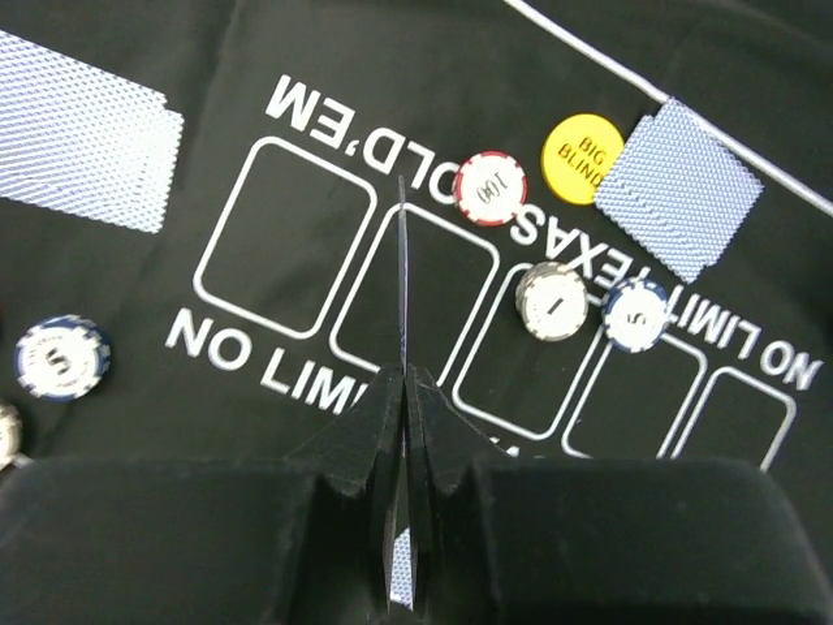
Any idea how wide the yellow disc located at (579, 152) is?
Options: 19 cm | 42 cm | 9 cm | 4 cm
Answer:
4 cm
